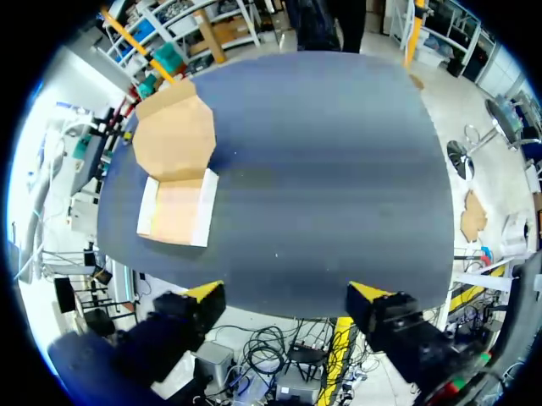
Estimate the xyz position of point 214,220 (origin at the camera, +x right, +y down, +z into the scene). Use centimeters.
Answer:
(-13.2, 0.6, 32.3)

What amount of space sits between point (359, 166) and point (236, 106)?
0.322 m

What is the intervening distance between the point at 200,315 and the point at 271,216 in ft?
0.776

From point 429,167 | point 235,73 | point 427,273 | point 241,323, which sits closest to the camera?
point 427,273

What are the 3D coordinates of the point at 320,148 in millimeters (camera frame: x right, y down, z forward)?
(69, -127, 307)

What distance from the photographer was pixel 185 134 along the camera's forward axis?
0.261 m

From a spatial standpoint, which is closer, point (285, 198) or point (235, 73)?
point (285, 198)

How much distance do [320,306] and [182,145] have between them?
14.81 inches

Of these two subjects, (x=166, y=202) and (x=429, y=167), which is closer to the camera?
(x=429, y=167)

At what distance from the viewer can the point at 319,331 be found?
83.9 cm

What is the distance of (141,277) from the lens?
1242 mm

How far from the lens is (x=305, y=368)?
2.518 feet

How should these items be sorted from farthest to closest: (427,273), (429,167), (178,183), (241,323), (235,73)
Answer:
(241,323)
(235,73)
(178,183)
(429,167)
(427,273)

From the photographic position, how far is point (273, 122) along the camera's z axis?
0.338 meters

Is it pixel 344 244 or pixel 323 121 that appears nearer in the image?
pixel 344 244

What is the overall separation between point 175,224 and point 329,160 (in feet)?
1.124

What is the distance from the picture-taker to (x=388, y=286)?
0.798ft

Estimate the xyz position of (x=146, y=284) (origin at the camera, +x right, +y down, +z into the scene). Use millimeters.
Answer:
(-1311, 649, 1239)

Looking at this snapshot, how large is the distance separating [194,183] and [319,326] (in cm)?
94.0

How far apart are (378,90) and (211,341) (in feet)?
4.964

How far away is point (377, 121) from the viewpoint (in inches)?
11.60

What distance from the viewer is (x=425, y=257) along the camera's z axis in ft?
0.773

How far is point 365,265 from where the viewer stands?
0.258 m
